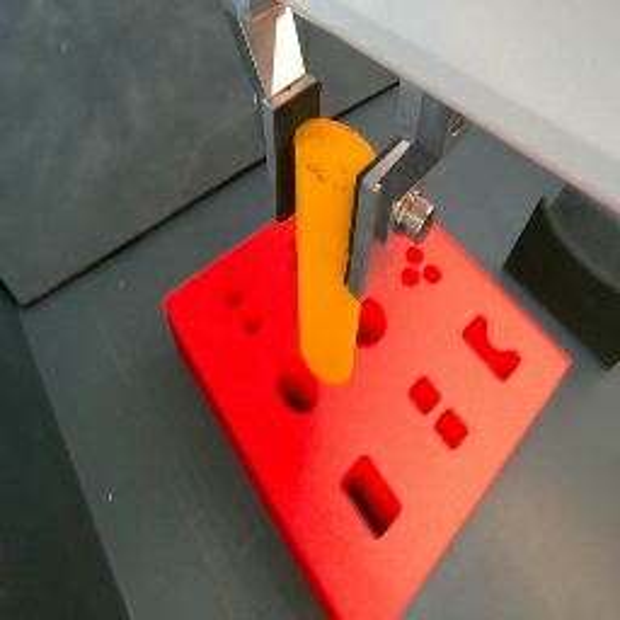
1. Does the photo show a red block? (yes/no)
Yes.
